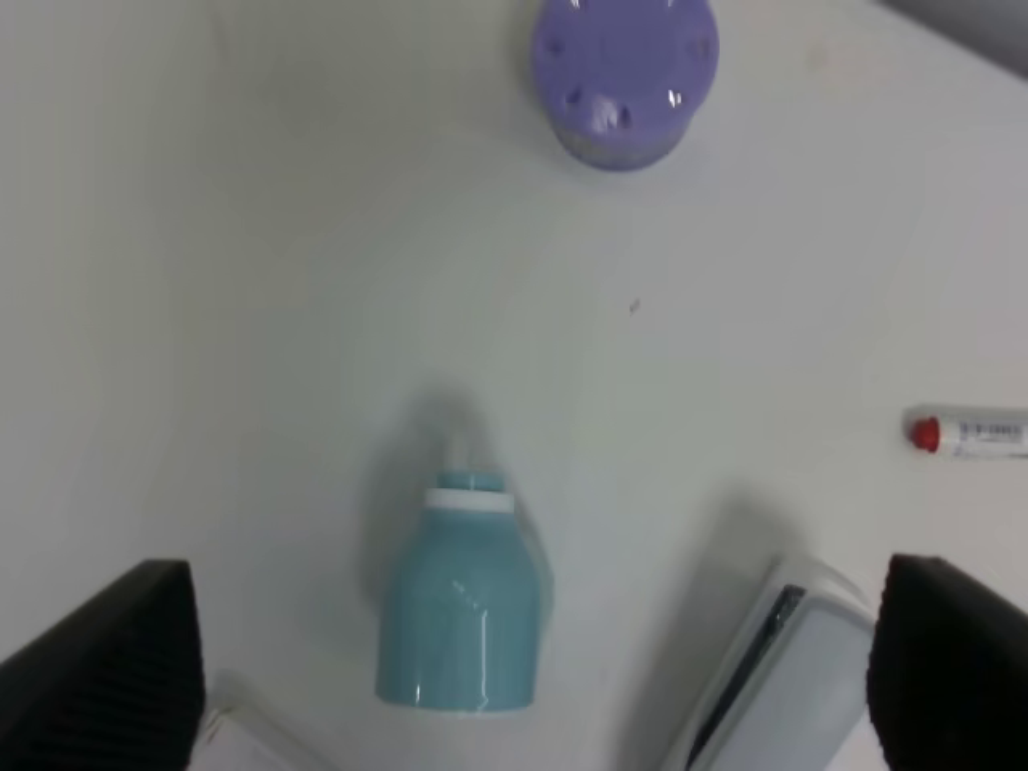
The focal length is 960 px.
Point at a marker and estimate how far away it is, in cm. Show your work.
Pixel: (969, 434)
Edge pixels: (968, 415), (968, 456)
Size in the image = 456 − 415 = 41 px
True size ≈ 1.8 cm
Distance = focal length × true size ÷ size in the image = 960 × 1.8 ÷ 41 = 42.1 cm
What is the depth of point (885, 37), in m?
0.44
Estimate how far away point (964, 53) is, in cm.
44.1
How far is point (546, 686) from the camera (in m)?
0.42
